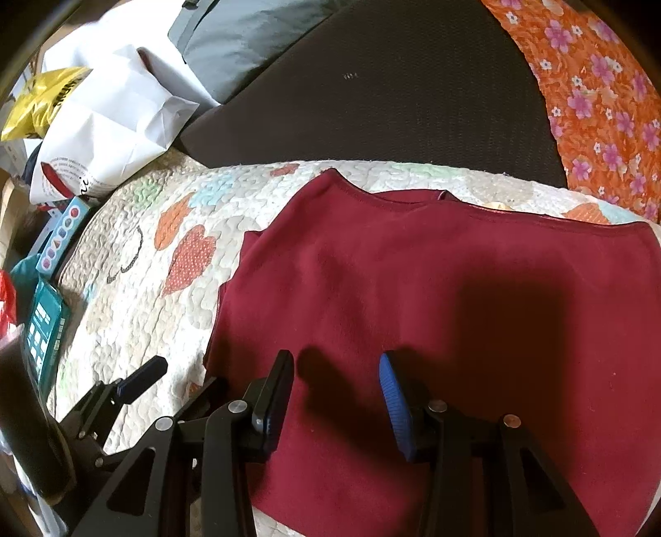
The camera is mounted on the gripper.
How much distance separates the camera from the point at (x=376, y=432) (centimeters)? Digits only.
11.2
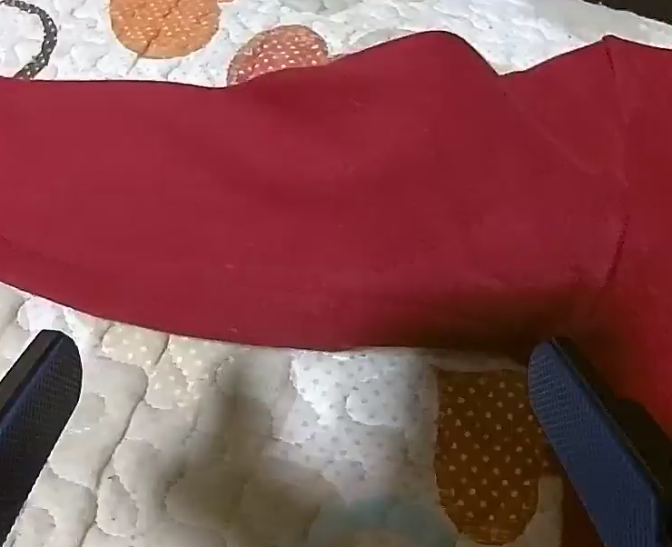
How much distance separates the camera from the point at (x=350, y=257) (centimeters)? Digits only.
19.3
